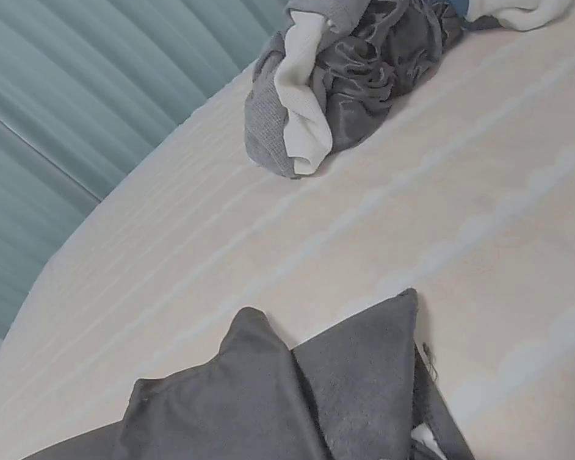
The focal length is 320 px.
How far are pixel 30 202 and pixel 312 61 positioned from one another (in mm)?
1844

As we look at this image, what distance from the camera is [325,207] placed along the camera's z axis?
0.27 meters

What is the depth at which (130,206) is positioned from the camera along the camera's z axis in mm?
765

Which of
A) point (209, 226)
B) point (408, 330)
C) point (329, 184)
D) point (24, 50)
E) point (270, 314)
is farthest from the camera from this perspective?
point (24, 50)

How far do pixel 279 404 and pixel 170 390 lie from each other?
0.10 m

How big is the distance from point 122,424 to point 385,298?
0.669 feet

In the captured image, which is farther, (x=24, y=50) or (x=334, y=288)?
(x=24, y=50)

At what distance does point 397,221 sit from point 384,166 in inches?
2.68

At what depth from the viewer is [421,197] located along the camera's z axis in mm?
219

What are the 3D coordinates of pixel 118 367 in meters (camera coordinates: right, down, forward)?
(-0.176, 0.139, 0.279)

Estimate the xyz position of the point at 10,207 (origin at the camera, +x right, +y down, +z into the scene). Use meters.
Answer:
(-1.548, -0.223, 1.415)

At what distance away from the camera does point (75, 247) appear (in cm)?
94.3

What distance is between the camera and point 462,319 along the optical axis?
0.480ft

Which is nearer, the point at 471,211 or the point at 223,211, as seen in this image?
the point at 471,211

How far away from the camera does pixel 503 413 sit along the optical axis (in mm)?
106

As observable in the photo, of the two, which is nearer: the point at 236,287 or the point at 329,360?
the point at 329,360

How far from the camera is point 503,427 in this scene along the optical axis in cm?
10.2

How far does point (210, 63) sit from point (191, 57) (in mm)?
86

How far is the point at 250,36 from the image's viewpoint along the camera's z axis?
4.608 feet

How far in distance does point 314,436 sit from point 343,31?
0.32m

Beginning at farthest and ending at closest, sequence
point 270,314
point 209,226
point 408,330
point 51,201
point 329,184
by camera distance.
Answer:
point 51,201 → point 209,226 → point 329,184 → point 270,314 → point 408,330

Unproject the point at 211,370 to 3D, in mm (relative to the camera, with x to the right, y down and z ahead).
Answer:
(-49, 92, 191)

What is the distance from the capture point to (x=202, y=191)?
1.546 feet
